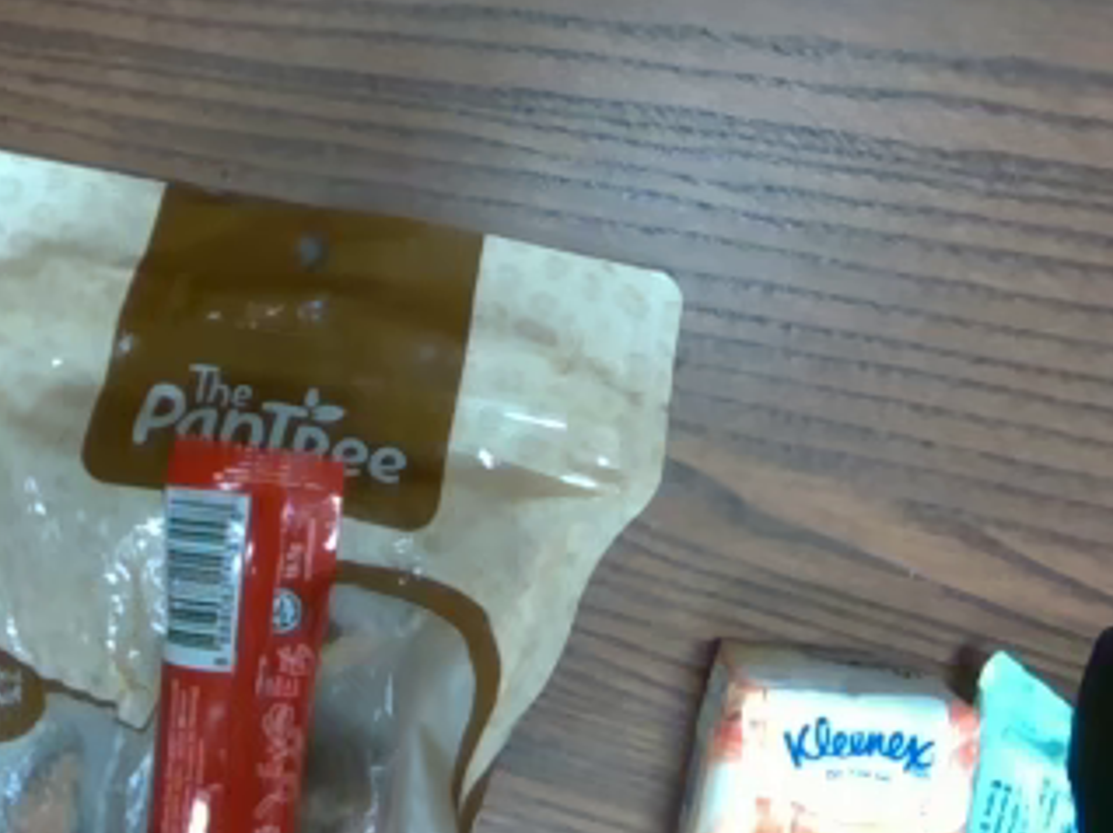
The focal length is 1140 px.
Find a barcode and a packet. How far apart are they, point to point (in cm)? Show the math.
Barcode: pixel (201, 512), depth ≈ 21.2 cm
Packet: pixel (831, 771), depth ≈ 22.3 cm
Gap in the image plane ≈ 13.3 cm
Depth gap = 22.3 − 21.2 = 1.1 cm
Straight-line distance = √(gap in the image plane² + depth gap²) = √(13.3² + 1.1²) = 13.3 cm
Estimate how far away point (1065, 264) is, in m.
0.25
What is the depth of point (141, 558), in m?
0.21
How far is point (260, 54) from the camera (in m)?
0.24
